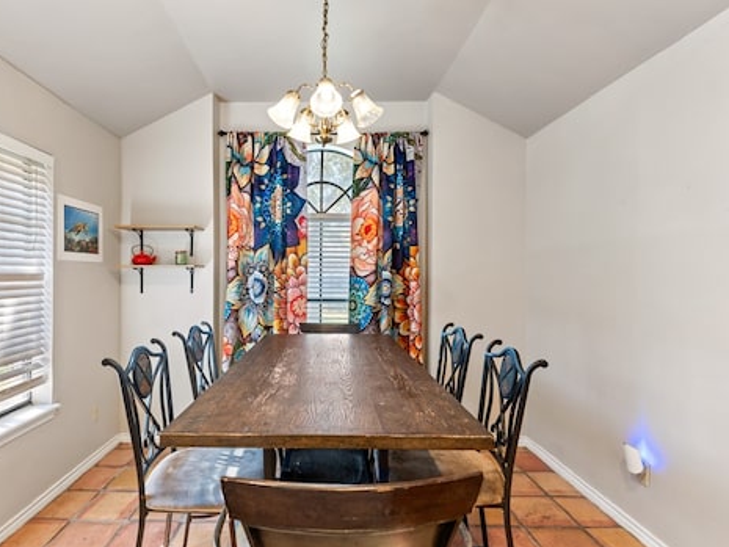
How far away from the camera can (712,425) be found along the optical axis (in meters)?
2.01

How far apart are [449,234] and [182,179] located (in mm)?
2061

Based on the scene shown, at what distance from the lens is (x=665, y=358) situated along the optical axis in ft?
7.42

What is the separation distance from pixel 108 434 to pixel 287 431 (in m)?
2.65

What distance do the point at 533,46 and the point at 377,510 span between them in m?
2.62

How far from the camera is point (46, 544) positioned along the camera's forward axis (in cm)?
200

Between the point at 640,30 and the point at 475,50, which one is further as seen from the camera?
the point at 475,50

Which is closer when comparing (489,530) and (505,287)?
(489,530)

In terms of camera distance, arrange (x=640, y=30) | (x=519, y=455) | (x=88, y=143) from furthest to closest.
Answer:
(x=519, y=455) → (x=88, y=143) → (x=640, y=30)

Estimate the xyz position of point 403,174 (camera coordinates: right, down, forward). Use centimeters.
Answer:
(28, -76, 358)

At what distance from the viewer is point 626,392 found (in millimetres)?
2522

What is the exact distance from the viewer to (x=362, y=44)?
283cm

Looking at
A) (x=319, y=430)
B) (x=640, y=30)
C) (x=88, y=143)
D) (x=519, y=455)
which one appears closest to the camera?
(x=319, y=430)

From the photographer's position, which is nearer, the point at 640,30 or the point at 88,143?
the point at 640,30

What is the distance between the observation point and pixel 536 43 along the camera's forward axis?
2.61 metres

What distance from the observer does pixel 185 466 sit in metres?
1.71

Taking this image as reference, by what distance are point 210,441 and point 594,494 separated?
246 centimetres

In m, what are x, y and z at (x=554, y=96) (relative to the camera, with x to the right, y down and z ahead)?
(1.16, -1.10, 3.00)

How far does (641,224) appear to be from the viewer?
2.42m

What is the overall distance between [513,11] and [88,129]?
264cm

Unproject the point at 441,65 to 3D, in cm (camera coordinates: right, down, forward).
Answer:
(49, -138, 312)

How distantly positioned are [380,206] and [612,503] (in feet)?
7.69

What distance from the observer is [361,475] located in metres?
1.88
